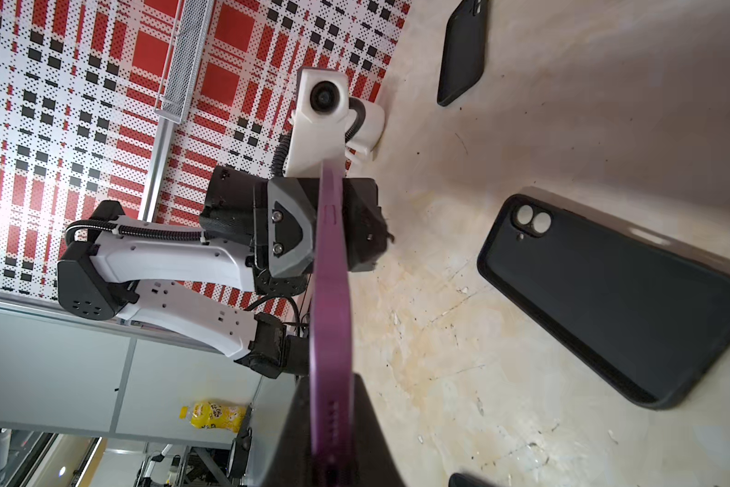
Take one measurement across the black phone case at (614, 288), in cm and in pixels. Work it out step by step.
True span ≈ 7.6 cm
Endpoints: (582, 360), (637, 239)
Apparent span = sqrt((637 - 582)^2 + (360 - 239)^2) = 133 px
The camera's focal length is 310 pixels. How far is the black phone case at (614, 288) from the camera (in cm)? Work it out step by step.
Depth = focal length * true span / apparent span = 310 * 7.6 / 133 = 17.7 cm
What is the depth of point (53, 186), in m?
0.70
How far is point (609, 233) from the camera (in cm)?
19.8
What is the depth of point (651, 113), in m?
0.20
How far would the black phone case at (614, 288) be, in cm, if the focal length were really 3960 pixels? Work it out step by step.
Depth = focal length * true span / apparent span = 3960 * 7.6 / 133 = 226.3 cm
